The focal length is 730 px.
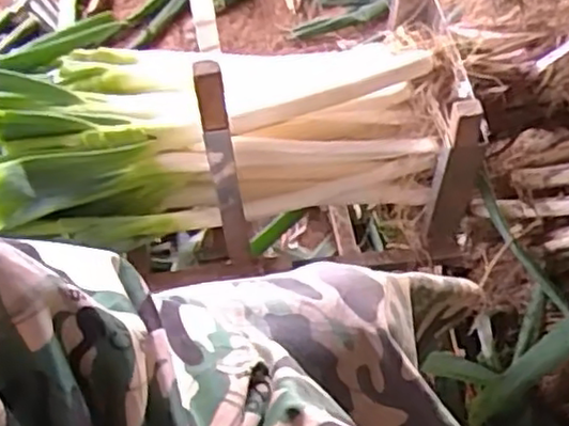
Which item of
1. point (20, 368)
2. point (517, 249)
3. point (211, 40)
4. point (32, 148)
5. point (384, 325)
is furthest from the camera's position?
point (211, 40)

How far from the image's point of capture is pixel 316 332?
47.9cm

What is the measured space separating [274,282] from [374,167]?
1.218 feet

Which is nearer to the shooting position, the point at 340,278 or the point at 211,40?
the point at 340,278

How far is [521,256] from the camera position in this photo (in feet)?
2.74

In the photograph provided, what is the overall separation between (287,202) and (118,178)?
190mm

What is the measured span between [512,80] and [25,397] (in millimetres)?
766

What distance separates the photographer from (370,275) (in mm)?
516

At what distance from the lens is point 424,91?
790mm

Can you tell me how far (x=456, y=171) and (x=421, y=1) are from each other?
23.7 cm

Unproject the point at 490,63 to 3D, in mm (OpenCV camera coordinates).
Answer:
(265, -191, 939)

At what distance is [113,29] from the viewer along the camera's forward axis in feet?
4.35

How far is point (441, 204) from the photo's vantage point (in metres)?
0.80

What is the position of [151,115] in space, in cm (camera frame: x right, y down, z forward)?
(-14.1, -10.3, 79.2)

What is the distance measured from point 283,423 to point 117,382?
8.9 cm

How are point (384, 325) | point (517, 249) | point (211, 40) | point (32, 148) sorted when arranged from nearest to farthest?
point (384, 325), point (32, 148), point (517, 249), point (211, 40)

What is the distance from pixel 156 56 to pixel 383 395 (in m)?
0.53

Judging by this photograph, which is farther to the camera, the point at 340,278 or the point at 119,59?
the point at 119,59

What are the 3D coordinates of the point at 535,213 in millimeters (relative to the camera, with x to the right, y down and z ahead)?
(280, 0, 803)

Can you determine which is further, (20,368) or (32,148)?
(32,148)

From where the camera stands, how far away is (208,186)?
2.811 feet

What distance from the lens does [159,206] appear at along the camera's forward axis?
84.0 cm

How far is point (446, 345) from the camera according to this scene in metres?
0.92
